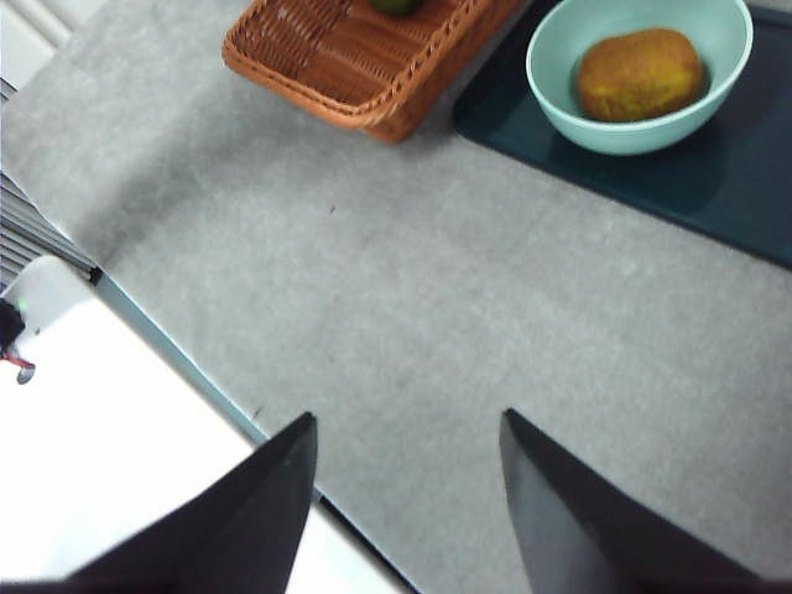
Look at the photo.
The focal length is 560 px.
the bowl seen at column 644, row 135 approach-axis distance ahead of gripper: 0.212 m
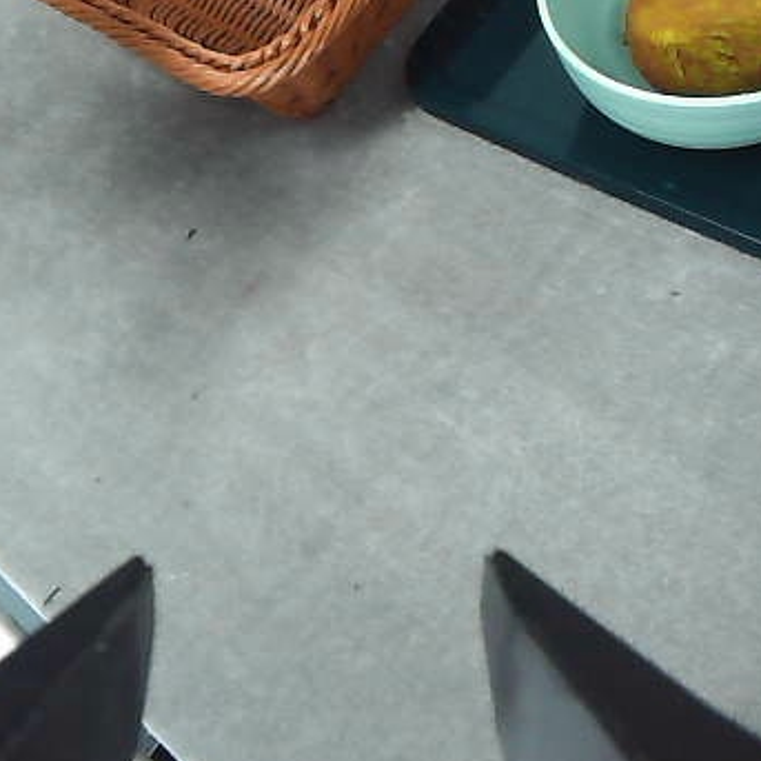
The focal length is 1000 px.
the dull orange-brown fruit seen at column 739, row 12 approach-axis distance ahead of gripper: 0.241 m
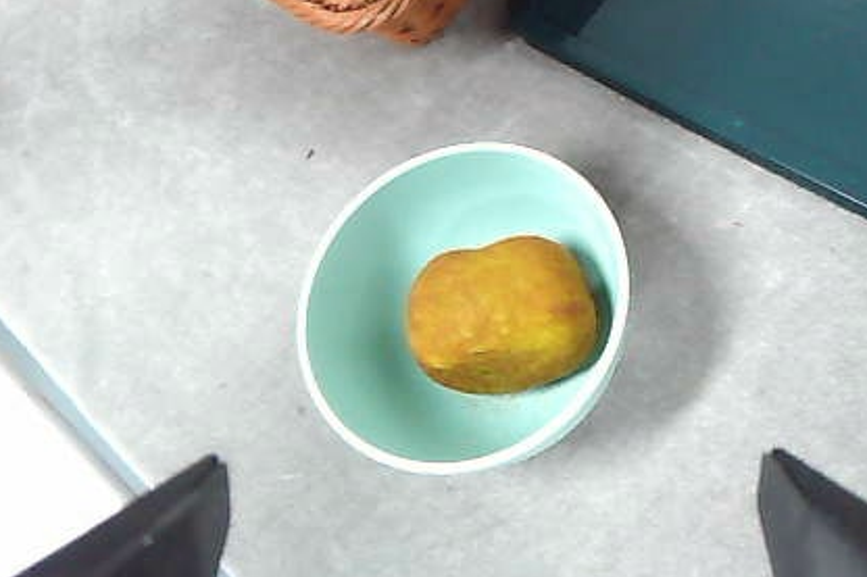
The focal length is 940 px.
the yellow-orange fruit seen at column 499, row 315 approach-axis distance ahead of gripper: 0.188 m
